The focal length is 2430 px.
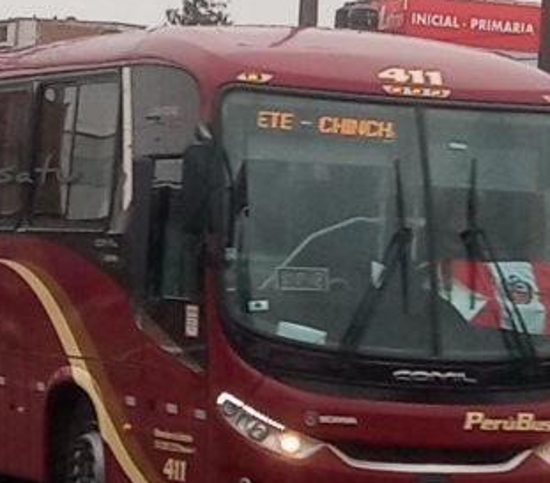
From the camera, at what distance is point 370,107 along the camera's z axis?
13762 millimetres

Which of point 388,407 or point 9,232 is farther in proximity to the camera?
point 9,232

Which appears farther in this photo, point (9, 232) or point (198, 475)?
point (9, 232)

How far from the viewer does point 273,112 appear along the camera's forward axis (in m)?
13.6

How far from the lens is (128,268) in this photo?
1413 centimetres

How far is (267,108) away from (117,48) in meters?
1.62

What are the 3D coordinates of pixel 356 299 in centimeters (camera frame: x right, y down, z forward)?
(44, 32, 1331)

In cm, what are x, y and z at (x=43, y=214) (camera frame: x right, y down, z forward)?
(-147, -17, 1544)

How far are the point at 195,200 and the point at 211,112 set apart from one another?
1.91 feet

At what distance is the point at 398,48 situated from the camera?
14394mm

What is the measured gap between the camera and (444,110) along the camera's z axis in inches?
547

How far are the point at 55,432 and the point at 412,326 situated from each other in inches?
118

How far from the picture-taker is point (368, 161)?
44.7ft

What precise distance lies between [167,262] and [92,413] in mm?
1492

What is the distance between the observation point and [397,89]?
45.4ft

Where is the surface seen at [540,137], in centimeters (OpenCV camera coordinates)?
(153, -60, 1413)

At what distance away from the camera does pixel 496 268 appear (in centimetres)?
1368

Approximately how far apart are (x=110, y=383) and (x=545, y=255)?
267 centimetres

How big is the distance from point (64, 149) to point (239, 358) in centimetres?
266

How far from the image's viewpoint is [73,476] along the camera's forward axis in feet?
49.0
